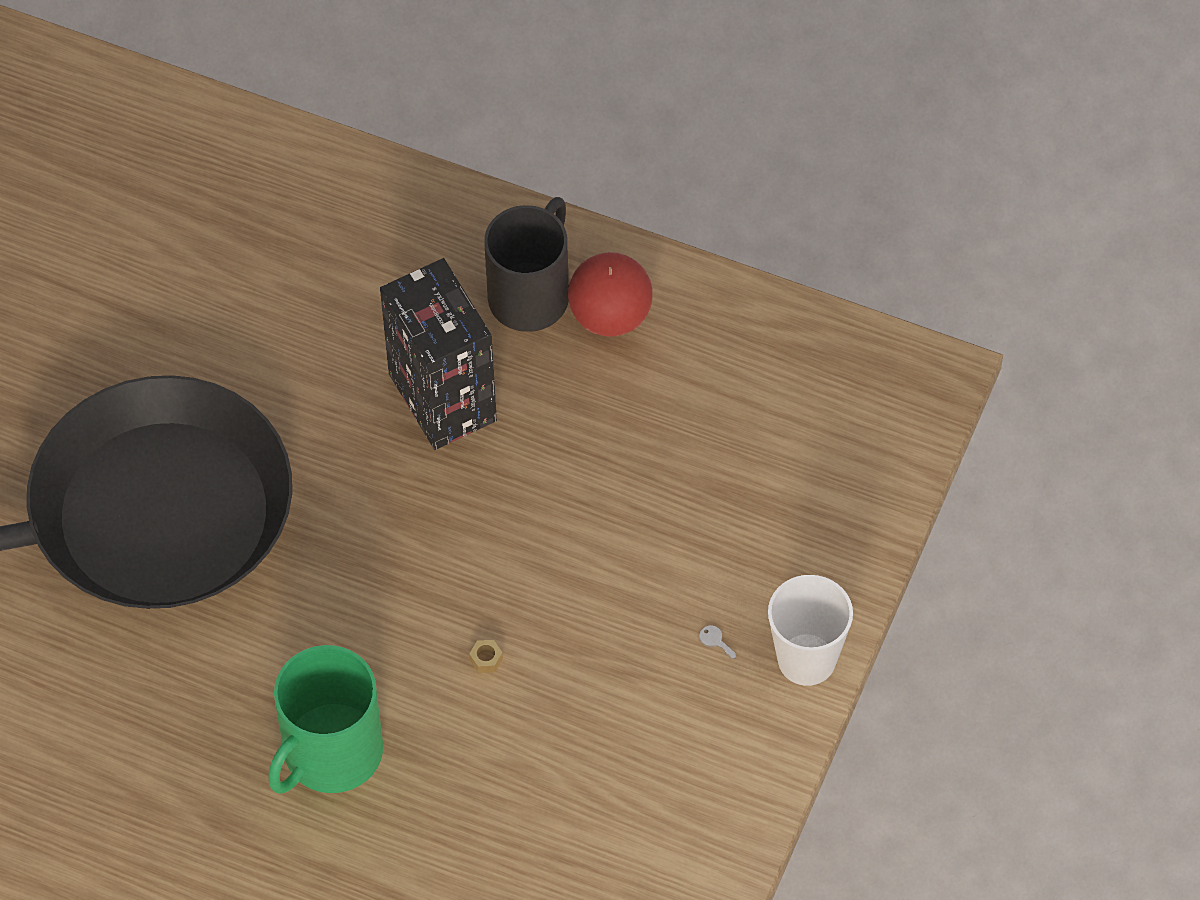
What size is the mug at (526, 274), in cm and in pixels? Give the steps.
True span ≈ 11.9 cm
Endpoints: (523, 205), (530, 331)
Span in pixels = √((530 − 523)² + (331 − 205)²) = 126 px
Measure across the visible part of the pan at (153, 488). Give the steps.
True span ≈ 23.6 cm
Endpoints: (46, 436), (272, 547)
Span in pixels = √((272 − 46)² + (547 − 436)²) = 252 px
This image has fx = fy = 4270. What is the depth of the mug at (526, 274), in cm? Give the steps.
Depth = focal length × true span ÷ span in pixels = 4270 × 11.9 ÷ 126 = 403.3 cm
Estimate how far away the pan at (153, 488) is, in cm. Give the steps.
Depth = focal length × true span ÷ span in pixels = 4270 × 23.6 ÷ 252 = 399.9 cm
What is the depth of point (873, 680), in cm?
468.1
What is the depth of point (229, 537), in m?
3.866
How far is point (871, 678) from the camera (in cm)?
468.2
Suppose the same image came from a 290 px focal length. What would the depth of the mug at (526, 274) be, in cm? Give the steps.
Depth = focal length × true span ÷ span in pixels = 290 × 11.9 ÷ 126 = 27.4 cm
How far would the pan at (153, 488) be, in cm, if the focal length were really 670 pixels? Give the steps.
Depth = focal length × true span ÷ span in pixels = 670 × 23.6 ÷ 252 = 62.7 cm
